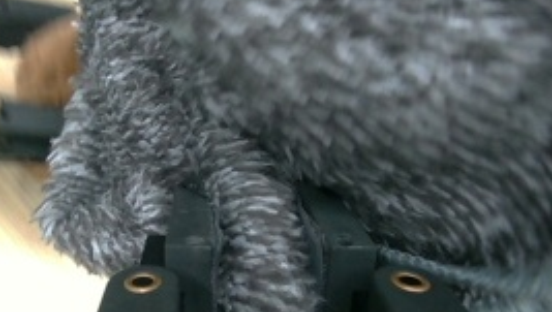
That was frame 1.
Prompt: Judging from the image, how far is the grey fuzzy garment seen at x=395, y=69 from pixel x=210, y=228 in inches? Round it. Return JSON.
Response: {"result_in": 2}

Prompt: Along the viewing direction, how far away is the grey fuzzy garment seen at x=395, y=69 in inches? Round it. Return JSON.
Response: {"result_in": 4}

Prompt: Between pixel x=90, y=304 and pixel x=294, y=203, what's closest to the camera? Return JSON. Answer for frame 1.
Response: {"result": "pixel x=294, y=203"}

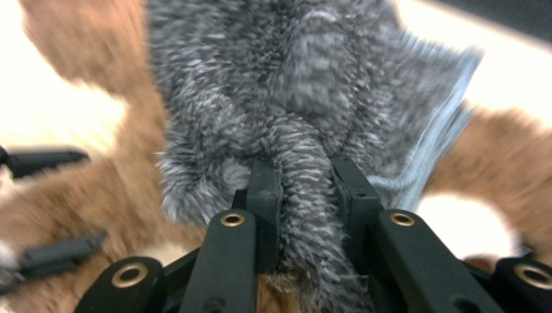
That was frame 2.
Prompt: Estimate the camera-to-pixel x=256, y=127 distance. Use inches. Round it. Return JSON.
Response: {"result_in": 4}

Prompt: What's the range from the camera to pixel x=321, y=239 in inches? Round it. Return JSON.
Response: {"result_in": 3}

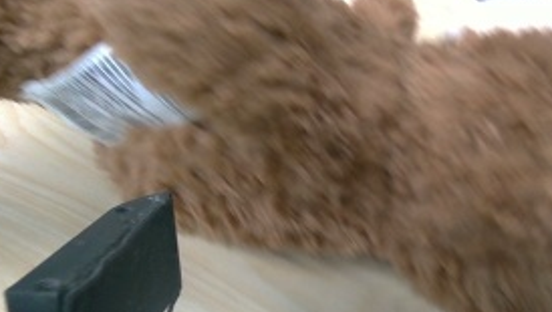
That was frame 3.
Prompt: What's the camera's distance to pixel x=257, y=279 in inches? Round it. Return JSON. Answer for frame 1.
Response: {"result_in": 3}

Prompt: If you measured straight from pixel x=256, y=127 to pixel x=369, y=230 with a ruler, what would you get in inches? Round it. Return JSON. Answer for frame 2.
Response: {"result_in": 2}

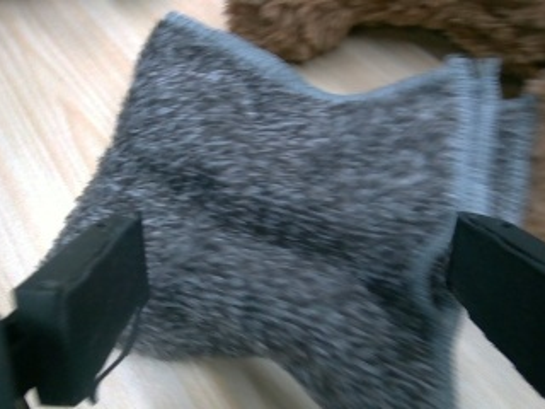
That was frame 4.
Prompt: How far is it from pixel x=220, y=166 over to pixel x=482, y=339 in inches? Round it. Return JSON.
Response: {"result_in": 4}

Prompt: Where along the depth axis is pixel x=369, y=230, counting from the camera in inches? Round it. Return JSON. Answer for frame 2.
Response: {"result_in": 3}

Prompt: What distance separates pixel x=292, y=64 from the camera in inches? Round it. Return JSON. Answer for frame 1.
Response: {"result_in": 4}

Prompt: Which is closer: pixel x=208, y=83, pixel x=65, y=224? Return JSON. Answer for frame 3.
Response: {"result": "pixel x=208, y=83"}

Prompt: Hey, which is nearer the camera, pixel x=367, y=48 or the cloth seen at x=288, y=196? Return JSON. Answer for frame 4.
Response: {"result": "cloth seen at x=288, y=196"}

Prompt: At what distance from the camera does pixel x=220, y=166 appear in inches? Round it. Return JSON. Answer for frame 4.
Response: {"result_in": 5}

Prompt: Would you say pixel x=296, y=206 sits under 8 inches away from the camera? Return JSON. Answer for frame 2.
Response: {"result": true}

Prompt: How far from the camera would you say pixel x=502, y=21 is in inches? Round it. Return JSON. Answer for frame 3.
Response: {"result_in": 12}

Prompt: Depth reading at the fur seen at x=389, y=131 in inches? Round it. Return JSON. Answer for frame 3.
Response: {"result_in": 7}

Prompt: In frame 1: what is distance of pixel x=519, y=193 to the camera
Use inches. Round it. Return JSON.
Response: {"result_in": 3}

